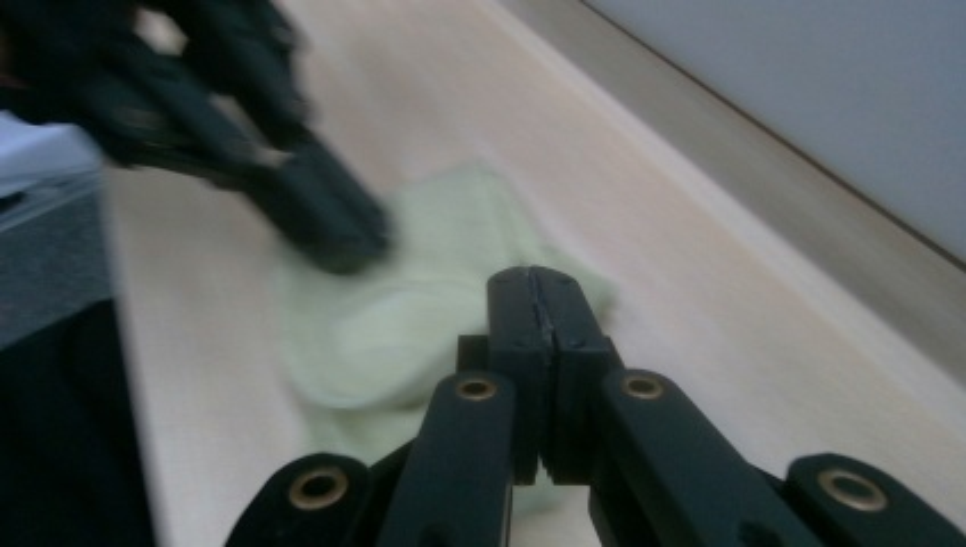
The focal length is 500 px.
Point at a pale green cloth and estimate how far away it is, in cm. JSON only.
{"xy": [374, 324], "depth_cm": 15.6}
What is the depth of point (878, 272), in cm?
15.4
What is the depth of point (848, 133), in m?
0.16
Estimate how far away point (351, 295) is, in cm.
16.4
